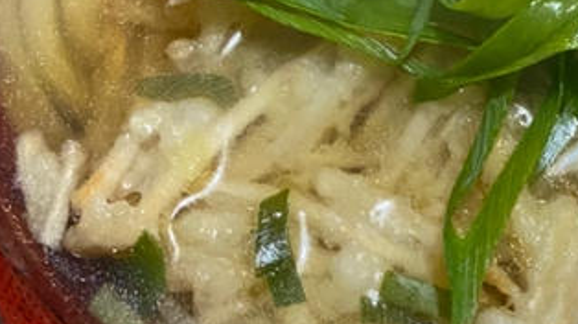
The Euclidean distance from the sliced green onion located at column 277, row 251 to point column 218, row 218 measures 1.1 cm.
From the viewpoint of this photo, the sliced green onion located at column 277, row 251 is 27.8 cm away.
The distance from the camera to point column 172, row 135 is 28.4 cm.
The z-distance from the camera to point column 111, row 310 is 27.5 cm.
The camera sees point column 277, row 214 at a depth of 27.9 cm.
